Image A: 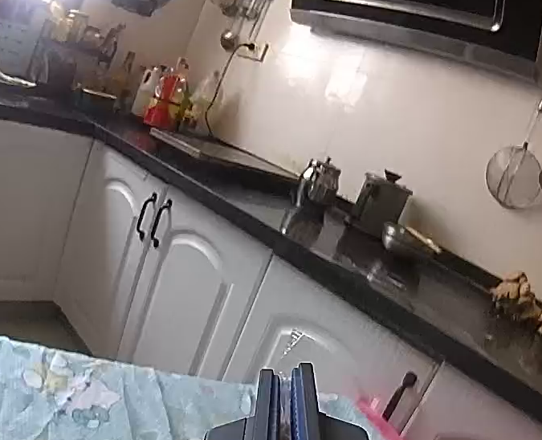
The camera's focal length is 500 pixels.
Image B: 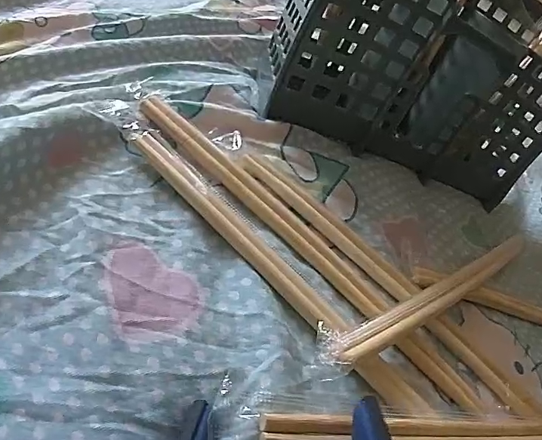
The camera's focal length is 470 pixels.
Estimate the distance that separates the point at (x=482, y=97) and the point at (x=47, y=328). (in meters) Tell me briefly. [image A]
I'd say 1.48 m.

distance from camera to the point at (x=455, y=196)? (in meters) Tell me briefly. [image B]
About 0.28 m from the camera.

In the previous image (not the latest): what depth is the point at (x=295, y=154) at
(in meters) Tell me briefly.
It's about 1.66 m away.

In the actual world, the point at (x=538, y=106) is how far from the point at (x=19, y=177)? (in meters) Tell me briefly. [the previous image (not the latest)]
Around 1.46 m, point to point.

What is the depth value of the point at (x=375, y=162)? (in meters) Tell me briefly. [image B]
Estimated at 0.26 m.

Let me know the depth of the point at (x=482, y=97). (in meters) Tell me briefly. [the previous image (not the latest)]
The depth is 1.24 m.

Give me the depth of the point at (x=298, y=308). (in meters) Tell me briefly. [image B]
Maybe 0.15 m.

